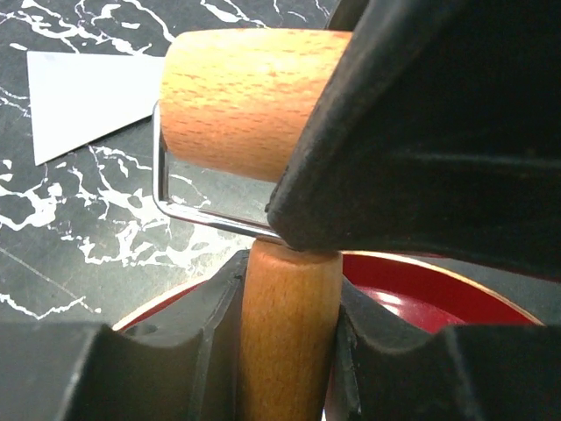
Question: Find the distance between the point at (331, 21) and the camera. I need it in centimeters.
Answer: Seen from the camera, the point at (331, 21) lies at a depth of 7.7 cm.

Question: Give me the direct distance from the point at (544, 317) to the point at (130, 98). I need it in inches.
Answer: Measured point to point, the point at (544, 317) and the point at (130, 98) are 10.7 in apart.

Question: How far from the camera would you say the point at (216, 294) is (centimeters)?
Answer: From the viewpoint of this photo, the point at (216, 294) is 9.7 cm away.

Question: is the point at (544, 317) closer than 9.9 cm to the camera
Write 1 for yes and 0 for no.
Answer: 0

